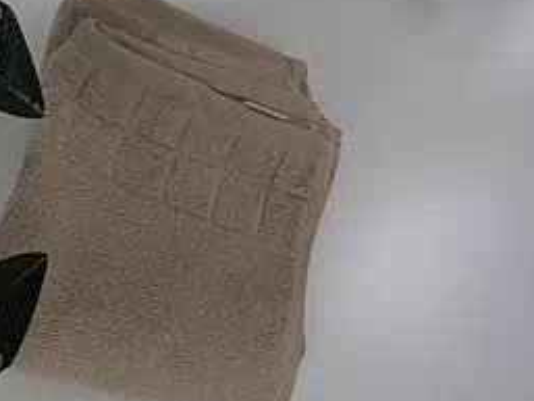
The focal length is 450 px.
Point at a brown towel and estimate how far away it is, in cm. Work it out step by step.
Pixel: (158, 183)
Endpoints: (122, 392), (221, 31)
Apparent span = sqrt((221 - 122)^2 + (392 - 31)^2) = 374 px
True span ≈ 20.9 cm
Depth = focal length * true span / apparent span = 450 * 20.9 / 374 = 25.1 cm
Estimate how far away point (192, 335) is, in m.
0.236
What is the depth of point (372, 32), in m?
0.351
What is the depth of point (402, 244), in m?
0.339
